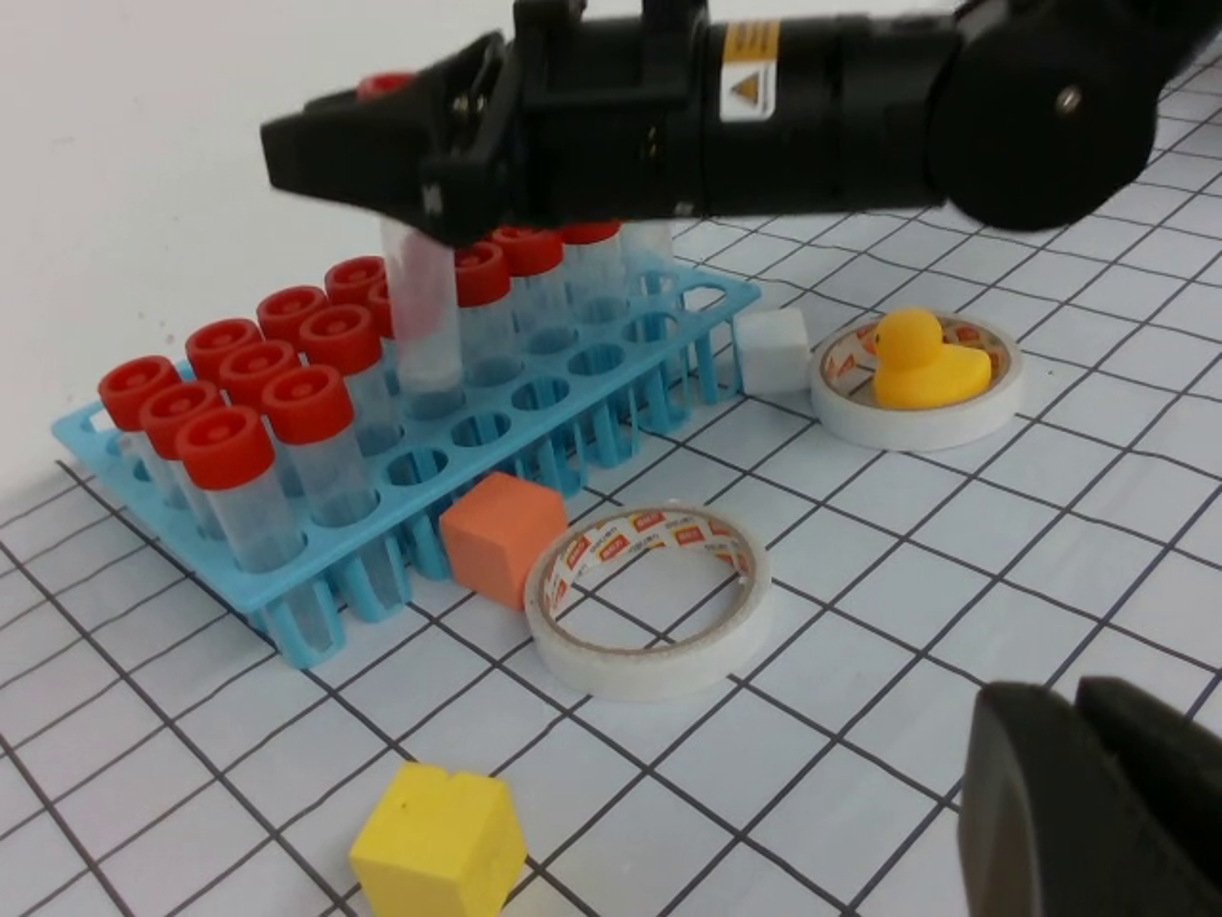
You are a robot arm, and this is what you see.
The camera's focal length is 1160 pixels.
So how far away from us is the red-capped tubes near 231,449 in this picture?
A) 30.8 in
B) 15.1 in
B
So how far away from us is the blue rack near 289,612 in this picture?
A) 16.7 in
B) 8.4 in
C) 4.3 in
A
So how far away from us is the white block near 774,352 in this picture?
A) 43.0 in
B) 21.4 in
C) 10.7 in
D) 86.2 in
B
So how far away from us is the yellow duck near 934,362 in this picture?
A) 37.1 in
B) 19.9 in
B
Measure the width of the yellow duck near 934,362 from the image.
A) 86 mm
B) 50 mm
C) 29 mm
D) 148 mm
B
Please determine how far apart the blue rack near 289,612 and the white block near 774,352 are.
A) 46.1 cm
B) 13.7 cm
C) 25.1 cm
C
